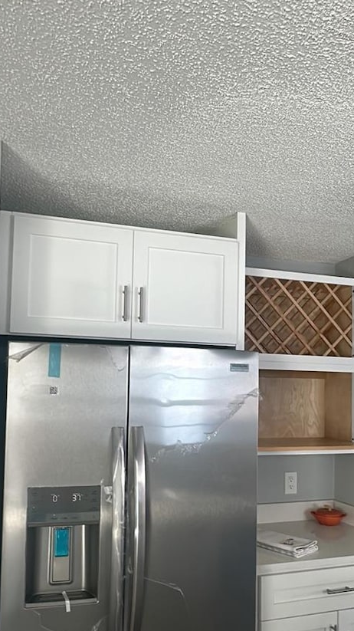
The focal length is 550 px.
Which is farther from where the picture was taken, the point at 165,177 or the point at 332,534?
the point at 332,534

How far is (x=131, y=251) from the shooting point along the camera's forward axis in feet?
7.43

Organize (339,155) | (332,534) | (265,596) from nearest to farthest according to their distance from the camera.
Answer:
(339,155)
(265,596)
(332,534)

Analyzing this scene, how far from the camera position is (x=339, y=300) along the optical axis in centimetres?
305

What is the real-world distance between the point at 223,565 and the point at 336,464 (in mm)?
1365

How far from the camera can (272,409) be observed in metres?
3.12

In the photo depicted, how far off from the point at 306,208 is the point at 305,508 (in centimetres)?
170

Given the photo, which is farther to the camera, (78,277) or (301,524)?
(301,524)

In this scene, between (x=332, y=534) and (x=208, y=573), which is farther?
(x=332, y=534)

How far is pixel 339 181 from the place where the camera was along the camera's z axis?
2102 millimetres

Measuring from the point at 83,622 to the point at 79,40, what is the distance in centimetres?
174

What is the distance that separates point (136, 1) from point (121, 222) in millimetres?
1475

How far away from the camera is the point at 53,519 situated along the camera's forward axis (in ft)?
5.97

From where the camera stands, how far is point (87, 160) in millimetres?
1946

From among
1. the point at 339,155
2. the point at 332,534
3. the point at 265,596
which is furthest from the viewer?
the point at 332,534

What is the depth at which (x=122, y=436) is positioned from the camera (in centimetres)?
194

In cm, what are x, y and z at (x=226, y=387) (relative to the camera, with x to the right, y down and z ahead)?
(19, 28, 214)

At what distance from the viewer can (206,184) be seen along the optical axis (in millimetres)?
2134

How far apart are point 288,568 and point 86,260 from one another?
1.54m

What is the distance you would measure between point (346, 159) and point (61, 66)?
1.00 meters

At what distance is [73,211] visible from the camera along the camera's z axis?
2458 millimetres

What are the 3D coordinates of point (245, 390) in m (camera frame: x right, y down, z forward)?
(0.27, 0.30, 2.17)

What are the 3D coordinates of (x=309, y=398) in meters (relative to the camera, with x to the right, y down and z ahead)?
(0.78, 0.49, 3.23)
